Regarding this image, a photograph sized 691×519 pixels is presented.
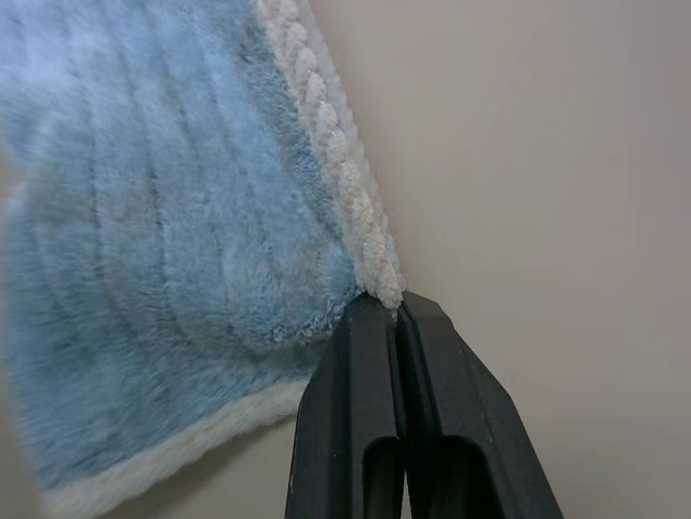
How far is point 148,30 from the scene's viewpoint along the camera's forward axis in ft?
0.348

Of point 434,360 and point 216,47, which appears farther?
point 216,47

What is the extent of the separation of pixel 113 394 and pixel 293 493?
53 mm

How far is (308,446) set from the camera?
6.1 cm

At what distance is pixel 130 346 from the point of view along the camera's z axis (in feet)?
0.300

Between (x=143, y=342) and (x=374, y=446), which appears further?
(x=143, y=342)

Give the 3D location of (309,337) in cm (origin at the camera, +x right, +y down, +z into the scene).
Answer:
(-0.7, 1.7, 9.3)

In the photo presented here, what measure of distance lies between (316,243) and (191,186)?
0.031m

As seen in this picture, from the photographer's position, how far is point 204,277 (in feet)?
0.301

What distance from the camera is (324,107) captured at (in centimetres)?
9.1

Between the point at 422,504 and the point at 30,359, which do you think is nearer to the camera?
the point at 422,504

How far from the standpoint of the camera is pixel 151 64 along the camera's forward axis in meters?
0.103

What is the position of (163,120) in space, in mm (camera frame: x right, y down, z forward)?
(-41, -32, 99)

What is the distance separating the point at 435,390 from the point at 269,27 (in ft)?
0.287

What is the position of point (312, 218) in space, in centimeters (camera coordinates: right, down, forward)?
(-0.6, -0.9, 9.5)

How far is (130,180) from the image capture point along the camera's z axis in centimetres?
9.4

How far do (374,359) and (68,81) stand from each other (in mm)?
97

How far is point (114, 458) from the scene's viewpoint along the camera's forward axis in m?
0.087

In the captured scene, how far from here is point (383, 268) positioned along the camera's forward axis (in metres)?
0.085

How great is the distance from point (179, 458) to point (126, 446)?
11 millimetres

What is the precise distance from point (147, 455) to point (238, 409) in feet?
0.067
